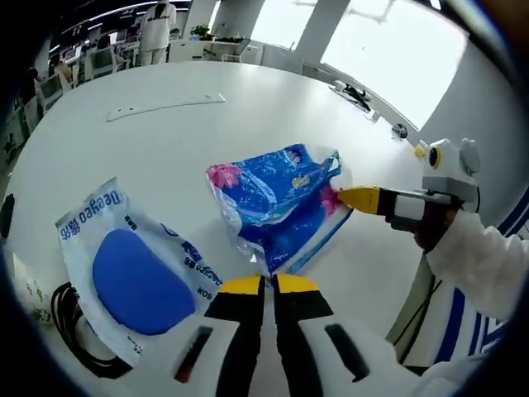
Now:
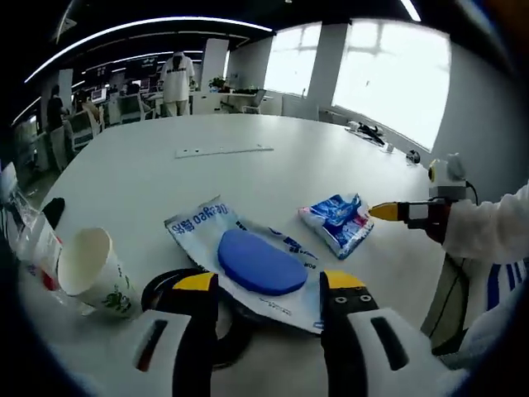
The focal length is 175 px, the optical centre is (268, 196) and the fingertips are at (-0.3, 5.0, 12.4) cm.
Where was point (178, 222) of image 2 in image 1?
[67, 223]
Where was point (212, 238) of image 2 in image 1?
[94, 243]
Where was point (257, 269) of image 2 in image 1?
[129, 294]
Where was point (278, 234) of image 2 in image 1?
[174, 236]
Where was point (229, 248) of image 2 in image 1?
[103, 261]
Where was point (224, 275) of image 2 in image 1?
[95, 297]
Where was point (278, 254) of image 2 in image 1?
[161, 272]
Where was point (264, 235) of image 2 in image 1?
[157, 236]
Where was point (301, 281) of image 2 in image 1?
[181, 320]
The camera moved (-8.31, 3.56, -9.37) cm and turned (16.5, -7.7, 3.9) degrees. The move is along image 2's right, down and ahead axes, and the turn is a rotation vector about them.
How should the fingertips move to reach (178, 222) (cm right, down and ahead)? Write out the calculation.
Same point in image 1: (67, 223)
Lens distortion: too large to triangulate
Depth by eye ≈ 18.9 cm
Right of the camera ≈ -10.9 cm
Down from the camera ≈ 3.1 cm
From the fingertips = (right, down, depth) − fingertips = (-10.9, 3.1, 18.9) − (-0.3, 5.0, 12.4) = (-10.6, -1.9, 6.5) cm
Would closing now pinch that exact spot? no
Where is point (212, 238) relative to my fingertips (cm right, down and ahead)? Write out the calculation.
Same point in image 1: (94, 243)
Lens distortion: too large to triangulate
Depth by eye ≈ 19.7 cm
Right of the camera ≈ -6.7 cm
Down from the camera ≈ 5.0 cm
From the fingertips = (right, down, depth) − fingertips = (-6.7, 5.0, 19.7) − (-0.3, 5.0, 12.4) = (-6.4, 0.0, 7.3) cm
Would closing now pinch that exact spot? no
